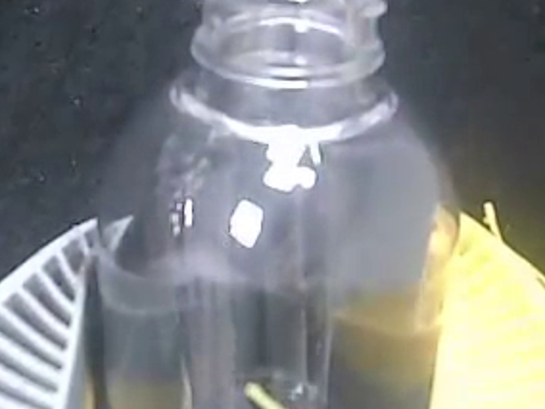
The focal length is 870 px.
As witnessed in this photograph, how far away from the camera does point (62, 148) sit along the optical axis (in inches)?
7.88

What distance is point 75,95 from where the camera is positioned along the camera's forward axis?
203mm

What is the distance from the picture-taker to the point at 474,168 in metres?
0.219

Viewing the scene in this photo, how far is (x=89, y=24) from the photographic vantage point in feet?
0.681

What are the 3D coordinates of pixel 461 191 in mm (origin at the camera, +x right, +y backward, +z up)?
(47, -217, 3)

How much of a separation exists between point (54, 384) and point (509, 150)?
152mm

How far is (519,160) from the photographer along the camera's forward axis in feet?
0.727

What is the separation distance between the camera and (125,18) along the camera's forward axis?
0.688ft

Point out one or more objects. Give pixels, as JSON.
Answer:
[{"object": "open-necked bottle", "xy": [288, 31]}]

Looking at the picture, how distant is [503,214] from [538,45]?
0.158 feet

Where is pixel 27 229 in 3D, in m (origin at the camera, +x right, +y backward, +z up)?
(-0.054, -0.195, -0.005)

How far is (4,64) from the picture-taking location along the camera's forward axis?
0.661 feet

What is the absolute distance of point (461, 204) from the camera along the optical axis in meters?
0.215
